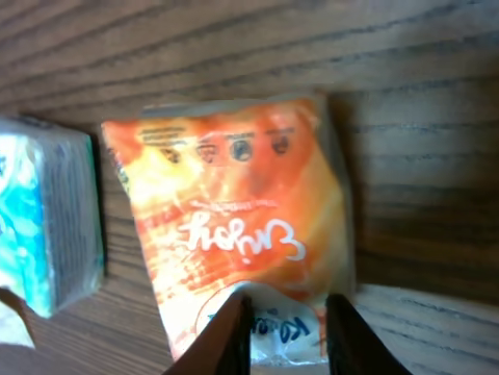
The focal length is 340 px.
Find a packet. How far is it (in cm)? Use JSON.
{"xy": [230, 166], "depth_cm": 7.9}
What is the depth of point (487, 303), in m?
0.091
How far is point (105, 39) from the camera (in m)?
0.119
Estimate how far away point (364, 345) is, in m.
0.064
